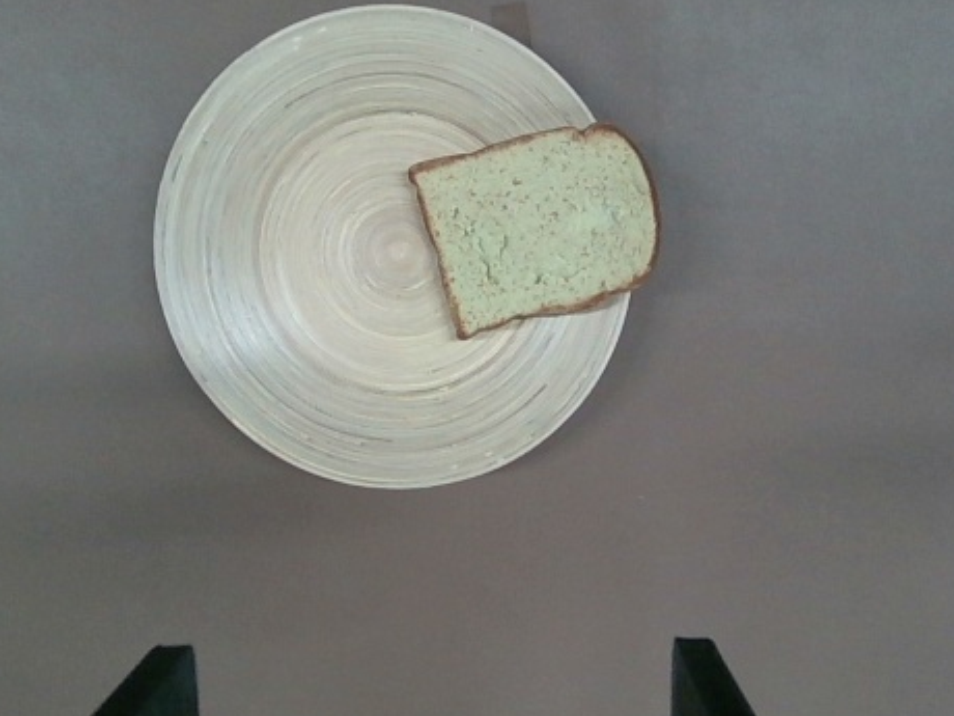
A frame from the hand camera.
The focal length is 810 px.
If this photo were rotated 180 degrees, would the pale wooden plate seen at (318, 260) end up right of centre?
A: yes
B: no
A
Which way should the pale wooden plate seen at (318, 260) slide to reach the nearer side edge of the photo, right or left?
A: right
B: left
B
